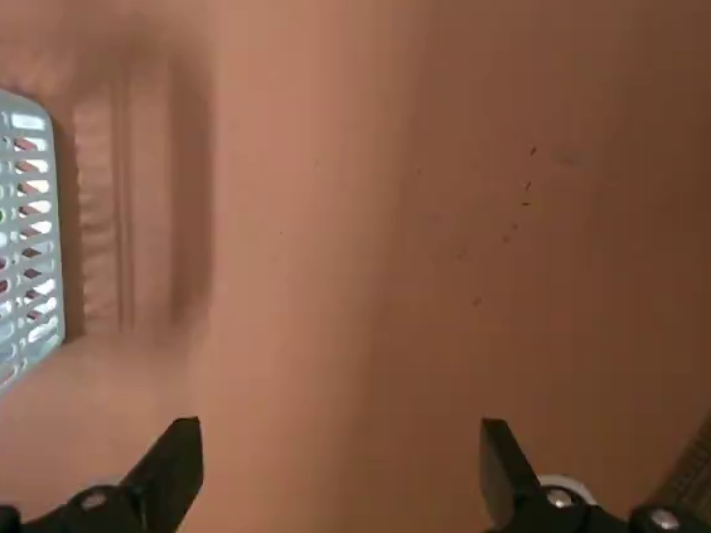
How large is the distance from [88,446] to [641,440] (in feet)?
2.103

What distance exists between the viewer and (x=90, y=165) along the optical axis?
49.1 cm

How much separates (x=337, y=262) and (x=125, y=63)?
28.4 cm

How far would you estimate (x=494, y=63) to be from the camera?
47.9 cm

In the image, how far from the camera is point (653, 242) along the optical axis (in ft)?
1.719

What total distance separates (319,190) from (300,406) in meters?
0.241

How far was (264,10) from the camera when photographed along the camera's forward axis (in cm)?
46.4

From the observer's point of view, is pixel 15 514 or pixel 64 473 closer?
pixel 15 514

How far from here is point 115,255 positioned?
0.511 meters

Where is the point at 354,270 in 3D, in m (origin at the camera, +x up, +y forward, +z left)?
(-0.004, 0.521, 0.000)

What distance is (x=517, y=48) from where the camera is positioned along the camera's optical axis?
0.477 m

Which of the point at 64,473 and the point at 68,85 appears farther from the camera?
the point at 64,473

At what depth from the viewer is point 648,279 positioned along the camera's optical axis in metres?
0.533

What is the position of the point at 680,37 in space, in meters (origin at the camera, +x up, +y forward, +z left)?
(0.235, 0.479, -0.332)

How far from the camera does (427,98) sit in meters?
0.485

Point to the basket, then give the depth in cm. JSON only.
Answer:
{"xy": [5, 240], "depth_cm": 40.0}

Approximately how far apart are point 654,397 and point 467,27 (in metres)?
0.471

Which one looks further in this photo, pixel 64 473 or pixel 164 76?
pixel 64 473
